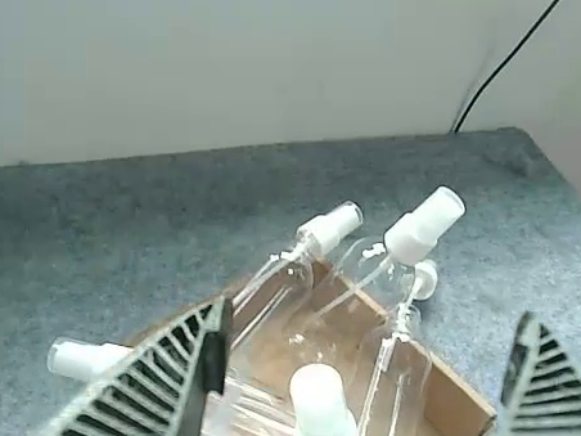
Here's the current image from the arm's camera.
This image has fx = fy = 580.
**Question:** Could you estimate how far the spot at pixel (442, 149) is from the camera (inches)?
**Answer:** about 23.1in

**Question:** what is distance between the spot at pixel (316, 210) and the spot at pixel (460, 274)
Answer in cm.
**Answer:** about 12.7cm

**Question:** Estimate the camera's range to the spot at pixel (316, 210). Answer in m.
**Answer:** about 0.494m

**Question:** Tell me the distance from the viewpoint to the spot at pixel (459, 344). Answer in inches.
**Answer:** about 16.0in

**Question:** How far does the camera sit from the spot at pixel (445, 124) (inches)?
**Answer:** about 23.8in

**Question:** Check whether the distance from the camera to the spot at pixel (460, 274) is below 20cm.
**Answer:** no

